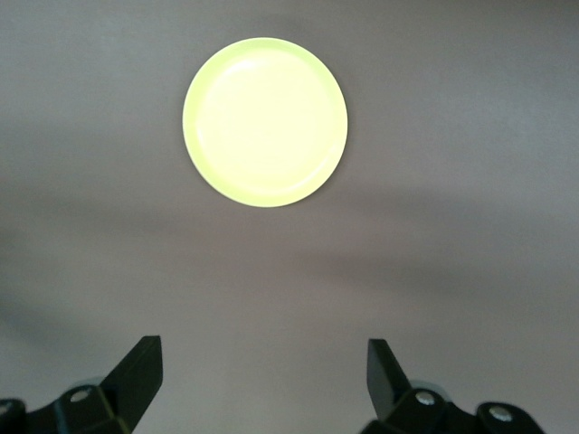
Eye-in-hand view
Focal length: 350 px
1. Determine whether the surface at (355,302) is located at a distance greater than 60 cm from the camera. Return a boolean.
false
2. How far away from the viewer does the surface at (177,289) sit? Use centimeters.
approximately 47.2 cm
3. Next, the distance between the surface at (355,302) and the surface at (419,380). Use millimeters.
approximately 156 mm
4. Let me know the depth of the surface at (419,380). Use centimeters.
approximately 49.9 cm
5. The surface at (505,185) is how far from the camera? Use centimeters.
approximately 42.4 cm
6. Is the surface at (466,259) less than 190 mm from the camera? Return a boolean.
false
